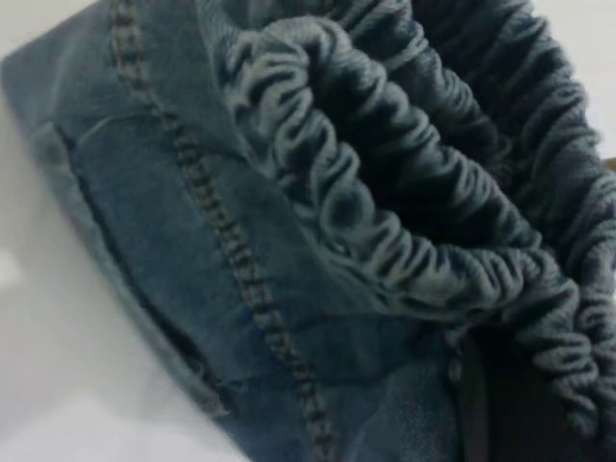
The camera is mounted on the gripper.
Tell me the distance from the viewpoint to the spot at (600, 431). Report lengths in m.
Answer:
The range from the camera to the spot at (600, 431) is 0.098 m.
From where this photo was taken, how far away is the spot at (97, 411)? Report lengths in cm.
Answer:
The camera is separated from the spot at (97, 411) by 28.3 cm.
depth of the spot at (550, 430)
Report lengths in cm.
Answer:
Along the camera's viewing axis, the spot at (550, 430) is 8.9 cm out.
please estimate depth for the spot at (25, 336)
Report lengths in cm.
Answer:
Relative to the camera, the spot at (25, 336) sits at a depth of 26.4 cm.
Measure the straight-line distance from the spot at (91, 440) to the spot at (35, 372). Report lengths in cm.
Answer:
Taking depth into account, the spot at (91, 440) and the spot at (35, 372) are 4.3 cm apart.
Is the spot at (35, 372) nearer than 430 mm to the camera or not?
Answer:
yes
